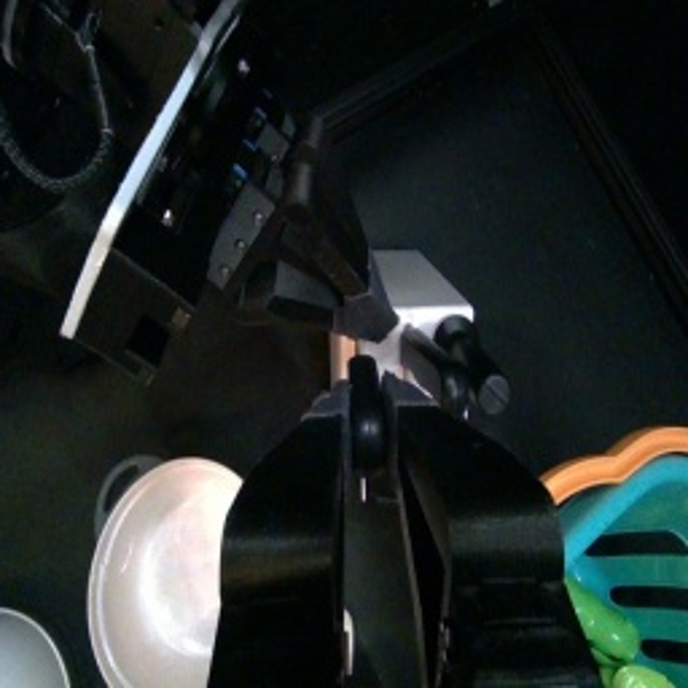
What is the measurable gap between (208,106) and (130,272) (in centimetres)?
5.5

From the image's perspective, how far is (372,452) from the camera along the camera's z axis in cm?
11.7

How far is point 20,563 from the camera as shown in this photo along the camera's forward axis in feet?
1.025

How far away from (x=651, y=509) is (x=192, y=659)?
32.8 cm

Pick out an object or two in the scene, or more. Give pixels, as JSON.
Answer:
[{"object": "blade", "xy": [162, 192]}]

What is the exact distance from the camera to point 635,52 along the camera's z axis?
15.43 inches

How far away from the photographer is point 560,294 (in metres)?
0.387

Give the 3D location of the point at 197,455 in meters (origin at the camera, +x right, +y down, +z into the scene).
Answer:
(-0.119, 0.068, 0.337)

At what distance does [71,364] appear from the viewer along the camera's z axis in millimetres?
346

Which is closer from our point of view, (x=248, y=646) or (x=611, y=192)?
(x=248, y=646)

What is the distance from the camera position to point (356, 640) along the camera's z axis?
31.1 cm

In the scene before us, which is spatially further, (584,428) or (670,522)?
(584,428)

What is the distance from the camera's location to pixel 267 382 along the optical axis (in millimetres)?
353

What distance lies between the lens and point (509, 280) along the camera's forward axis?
1.271 feet

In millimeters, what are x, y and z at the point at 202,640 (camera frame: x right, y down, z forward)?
(-104, 163, 304)

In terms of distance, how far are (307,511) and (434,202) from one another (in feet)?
1.183

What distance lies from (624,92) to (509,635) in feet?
1.549

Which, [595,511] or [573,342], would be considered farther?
[573,342]
